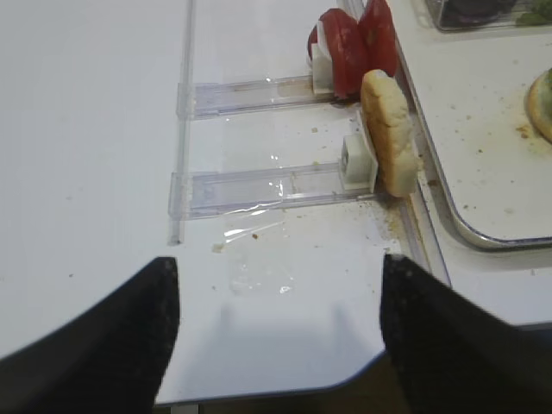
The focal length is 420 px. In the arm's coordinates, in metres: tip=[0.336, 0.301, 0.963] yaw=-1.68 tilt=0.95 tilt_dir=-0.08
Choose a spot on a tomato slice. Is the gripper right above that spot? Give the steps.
Tomato slice: at (376, 28)
Where the gripper would land: (288, 377)
Offset right in the image ≈ 0.077 m
Offset up in the image ≈ 0.245 m
Image right, in the arm's axes = (cos(yaw), sin(yaw)) = (cos(-1.68), sin(-1.68)) = (-0.109, -0.994)
Image up, in the arm's axes = (-sin(yaw), cos(yaw)) = (0.994, -0.109)
Move = offset right × image right + offset up × image up = 0.077 × (-0.109, -0.994) + 0.245 × (0.994, -0.109) = (0.235, -0.103) m
Target = tip + move = (0.336, 0.301) + (0.235, -0.103) = (0.571, 0.198) m
Length of the move = √(0.235² + (-0.103)²) = 0.257 m
Lined up (within 0.02 m)? 0.257 ≥ 0.02, so no
